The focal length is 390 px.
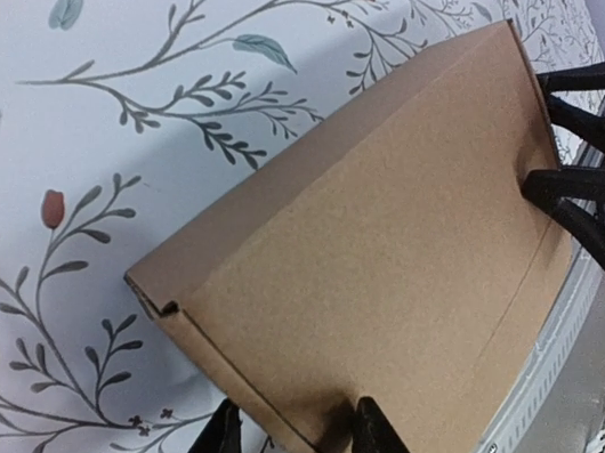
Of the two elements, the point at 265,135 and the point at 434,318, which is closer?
the point at 434,318

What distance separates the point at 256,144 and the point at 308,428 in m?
0.093

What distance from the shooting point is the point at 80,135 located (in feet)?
0.332

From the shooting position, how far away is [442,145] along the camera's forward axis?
0.375 feet

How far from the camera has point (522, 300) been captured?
14.8 centimetres

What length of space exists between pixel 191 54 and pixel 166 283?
0.080 m

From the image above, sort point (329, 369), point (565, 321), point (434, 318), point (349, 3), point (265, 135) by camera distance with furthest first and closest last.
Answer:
point (565, 321) > point (349, 3) > point (265, 135) > point (434, 318) > point (329, 369)

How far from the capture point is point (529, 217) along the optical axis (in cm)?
14.8

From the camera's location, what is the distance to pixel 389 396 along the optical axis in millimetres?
103

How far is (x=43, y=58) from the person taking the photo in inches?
3.66

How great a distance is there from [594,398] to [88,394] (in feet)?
2.033

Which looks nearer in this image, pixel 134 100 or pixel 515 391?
pixel 134 100

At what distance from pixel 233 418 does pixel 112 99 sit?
97 mm

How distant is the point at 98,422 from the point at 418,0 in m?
0.242

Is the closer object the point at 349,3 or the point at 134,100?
the point at 134,100

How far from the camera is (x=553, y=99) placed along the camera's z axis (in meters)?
0.169

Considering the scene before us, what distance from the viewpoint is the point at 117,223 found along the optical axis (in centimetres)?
10.9

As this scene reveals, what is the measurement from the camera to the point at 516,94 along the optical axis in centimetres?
14.3

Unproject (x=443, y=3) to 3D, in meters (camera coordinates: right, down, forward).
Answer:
(0.085, -0.132, 0.196)

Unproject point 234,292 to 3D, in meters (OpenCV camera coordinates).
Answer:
(-0.014, 0.013, 0.077)

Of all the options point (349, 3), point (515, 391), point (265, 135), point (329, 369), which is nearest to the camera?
point (329, 369)

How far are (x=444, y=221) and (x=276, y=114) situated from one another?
0.230ft

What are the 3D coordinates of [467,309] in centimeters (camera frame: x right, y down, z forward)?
(5.6, 2.9, 12.3)
